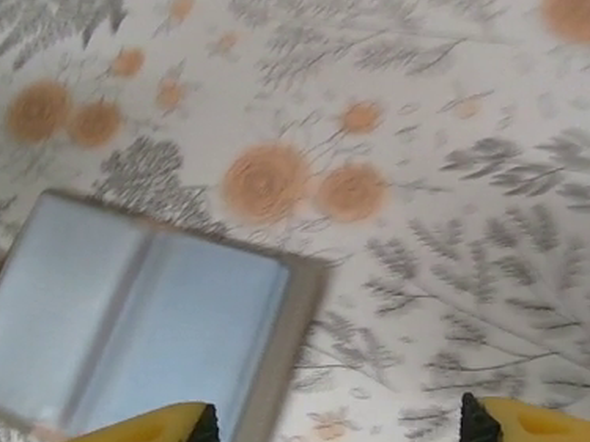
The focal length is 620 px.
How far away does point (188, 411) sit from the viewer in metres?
0.090

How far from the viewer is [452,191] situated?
0.845 ft

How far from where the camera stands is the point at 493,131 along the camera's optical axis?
262mm

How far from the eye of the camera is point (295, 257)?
0.878 ft

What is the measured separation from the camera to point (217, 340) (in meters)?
0.254

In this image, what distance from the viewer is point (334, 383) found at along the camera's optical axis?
24.3 cm

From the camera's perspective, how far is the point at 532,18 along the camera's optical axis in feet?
0.909

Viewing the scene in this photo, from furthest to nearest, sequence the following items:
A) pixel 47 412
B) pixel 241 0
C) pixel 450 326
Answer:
pixel 241 0
pixel 47 412
pixel 450 326

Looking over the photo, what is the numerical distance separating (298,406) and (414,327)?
5.5 cm

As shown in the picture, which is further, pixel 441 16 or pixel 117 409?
pixel 441 16

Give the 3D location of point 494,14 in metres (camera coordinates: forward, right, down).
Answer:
(0.284, 0.096, -0.098)

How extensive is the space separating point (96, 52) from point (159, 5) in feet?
0.145

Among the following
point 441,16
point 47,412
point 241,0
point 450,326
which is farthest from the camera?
point 241,0

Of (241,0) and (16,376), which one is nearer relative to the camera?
(16,376)

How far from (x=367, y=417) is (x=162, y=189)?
14.4 centimetres

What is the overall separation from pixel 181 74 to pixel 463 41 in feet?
0.476

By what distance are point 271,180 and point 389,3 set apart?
10.9 centimetres

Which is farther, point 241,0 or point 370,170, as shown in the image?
point 241,0

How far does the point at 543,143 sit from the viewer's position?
0.831 feet

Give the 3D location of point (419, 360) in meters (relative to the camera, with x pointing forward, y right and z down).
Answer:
(0.236, 0.048, 0.054)

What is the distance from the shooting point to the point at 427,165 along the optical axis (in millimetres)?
265

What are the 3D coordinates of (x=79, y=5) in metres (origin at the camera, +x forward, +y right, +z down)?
(0.367, -0.128, -0.128)

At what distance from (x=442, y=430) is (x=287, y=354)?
2.57 inches
